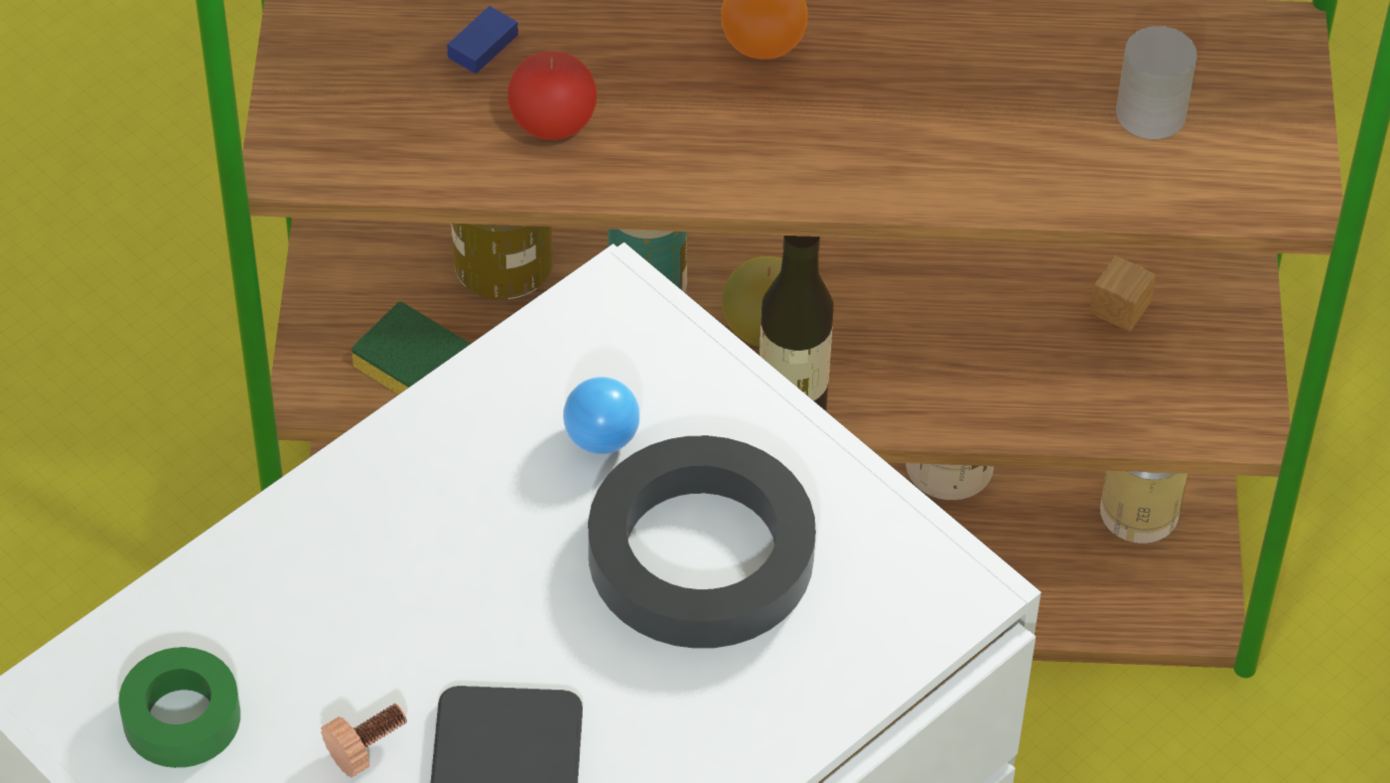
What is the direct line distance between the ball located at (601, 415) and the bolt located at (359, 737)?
About 0.22m
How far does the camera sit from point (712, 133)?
About 3.01m
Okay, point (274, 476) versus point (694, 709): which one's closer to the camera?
Point (694, 709)
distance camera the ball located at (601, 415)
About 1.90m
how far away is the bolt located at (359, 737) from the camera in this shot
About 1.79m
